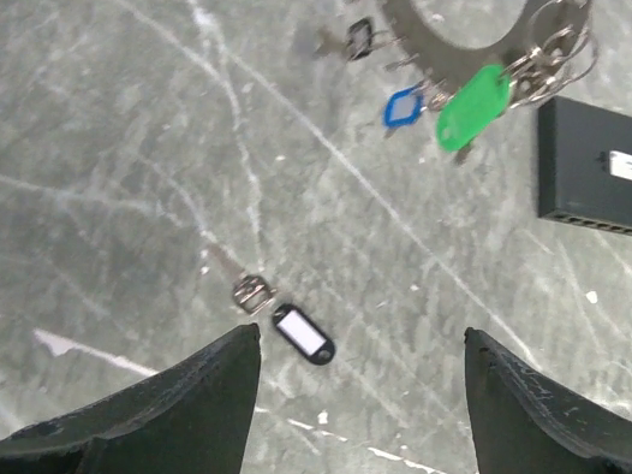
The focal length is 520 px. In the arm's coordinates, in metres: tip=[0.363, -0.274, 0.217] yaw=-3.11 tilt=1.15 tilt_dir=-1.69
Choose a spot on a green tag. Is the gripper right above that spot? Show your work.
Green tag: at (478, 104)
Going straight down, the gripper lands at: (274, 371)
Error right in the picture ≈ 0.058 m
Error up in the picture ≈ 0.105 m
Picture right, in the arm's axes = (cos(yaw), sin(yaw)) = (cos(-3.11), sin(-3.11)) = (-1.000, -0.032)
Picture up, in the arm's axes = (-sin(yaw), cos(yaw)) = (0.032, -1.000)
Move = error right × picture right + error up × picture up = 0.058 × (-1.000, -0.032) + 0.105 × (0.032, -1.000) = (-0.055, -0.107) m
Target = tip + move = (0.363, -0.274) + (-0.055, -0.107) = (0.308, -0.381) m
Length of the move = √((-0.055)² + (-0.107)²) = 0.120 m
Lined up (within 0.02 m)? 0.120 ≥ 0.02, so no
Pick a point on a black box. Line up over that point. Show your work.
Black box: at (619, 167)
Going straight down, the gripper lands at: (274, 371)
Error right in the picture ≈ 0.273 m
Error up in the picture ≈ 0.174 m
Picture right, in the arm's axes = (cos(yaw), sin(yaw)) = (cos(-3.11), sin(-3.11)) = (-1.000, -0.032)
Picture up, in the arm's axes = (-sin(yaw), cos(yaw)) = (0.032, -1.000)
Move = error right × picture right + error up × picture up = 0.273 × (-1.000, -0.032) + 0.174 × (0.032, -1.000) = (-0.267, -0.183) m
Target = tip + move = (0.363, -0.274) + (-0.267, -0.183) = (0.096, -0.457) m
Length of the move = √((-0.267)² + (-0.183)²) = 0.324 m
Lined up before the move (within 0.02 m)? 0.324 ≥ 0.02, so no
